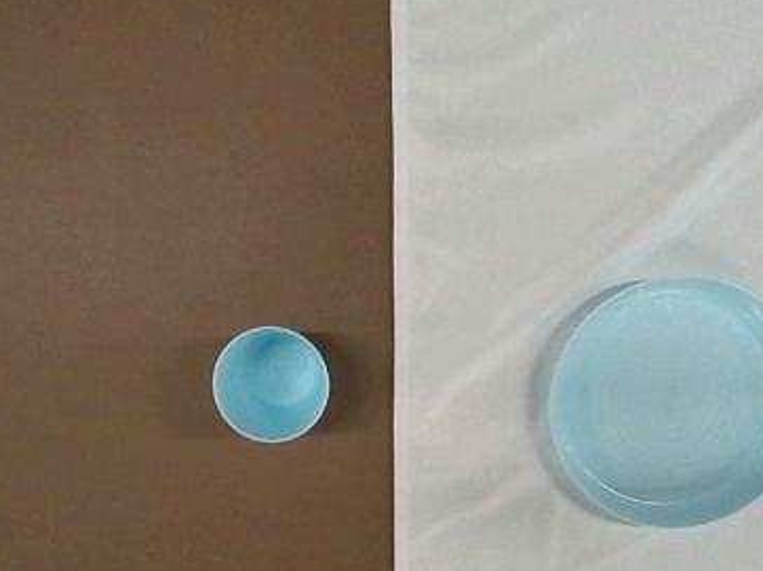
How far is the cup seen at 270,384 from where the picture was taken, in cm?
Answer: The cup seen at 270,384 sits about 61.0 centimeters away.
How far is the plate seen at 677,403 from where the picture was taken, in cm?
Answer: The plate seen at 677,403 sits about 59.9 centimeters away.
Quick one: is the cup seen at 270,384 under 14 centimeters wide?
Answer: yes
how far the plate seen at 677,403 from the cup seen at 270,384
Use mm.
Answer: Straight line: 300 millimeters.
